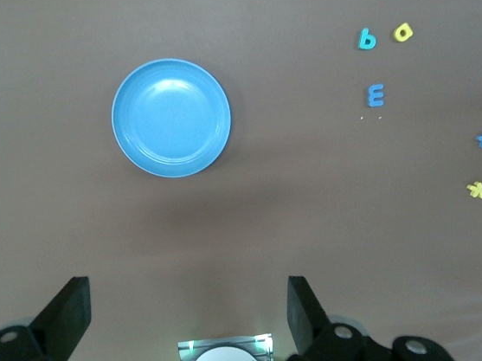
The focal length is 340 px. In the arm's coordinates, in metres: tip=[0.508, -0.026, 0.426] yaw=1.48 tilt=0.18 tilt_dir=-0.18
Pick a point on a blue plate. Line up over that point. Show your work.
Blue plate: pixel (170, 107)
Going straight down, the gripper lands at: (208, 127)
Offset right in the image ≈ -0.063 m
Offset up in the image ≈ 0.034 m
Image right, in the arm's axes = (cos(yaw), sin(yaw)) = (cos(1.48), sin(1.48)) = (0.091, 0.996)
Image up, in the arm's axes = (-sin(yaw), cos(yaw)) = (-0.996, 0.091)
Move = offset right × image right + offset up × image up = -0.063 × (0.091, 0.996) + 0.034 × (-0.996, 0.091) = (-0.040, -0.060) m
Target = tip + move = (0.508, -0.026) + (-0.040, -0.060) = (0.468, -0.086) m
Length of the move = √((-0.040)² + (-0.060)²) = 0.072 m
Lined up to begin with (within 0.02 m)? 0.072 ≥ 0.02, so no
